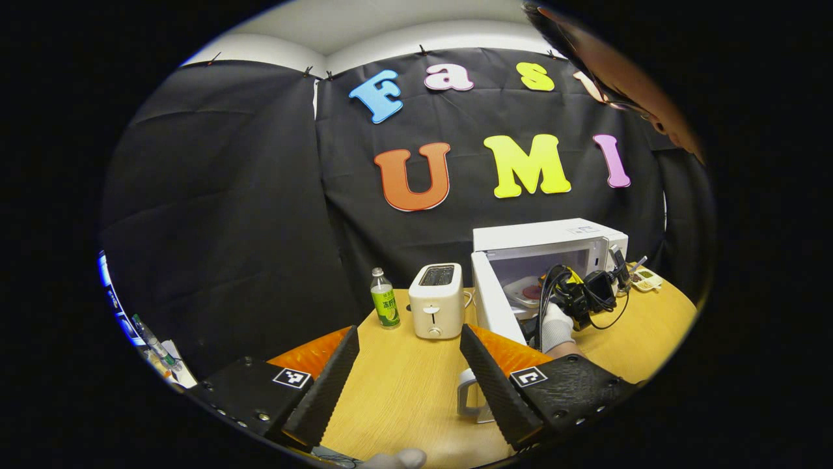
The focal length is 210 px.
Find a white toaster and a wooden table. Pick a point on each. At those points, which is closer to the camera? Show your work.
White toaster: pixel (435, 299), depth ≈ 43.2 cm
Wooden table: pixel (403, 390), depth ≈ 30.7 cm
Depths: 30.7 < 43.2
Closer: wooden table
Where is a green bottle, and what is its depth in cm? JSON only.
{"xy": [385, 299], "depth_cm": 51.1}
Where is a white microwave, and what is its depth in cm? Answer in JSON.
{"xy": [549, 234], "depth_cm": 45.5}
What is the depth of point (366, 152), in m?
0.788
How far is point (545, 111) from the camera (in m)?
0.622
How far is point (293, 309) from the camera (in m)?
0.658
